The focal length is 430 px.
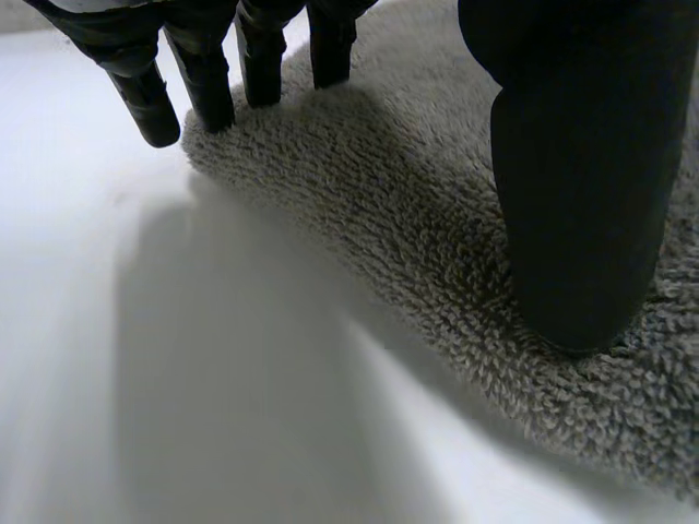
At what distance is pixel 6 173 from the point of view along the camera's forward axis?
314mm

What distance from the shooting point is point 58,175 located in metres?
0.31

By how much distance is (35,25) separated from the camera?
53.8 centimetres
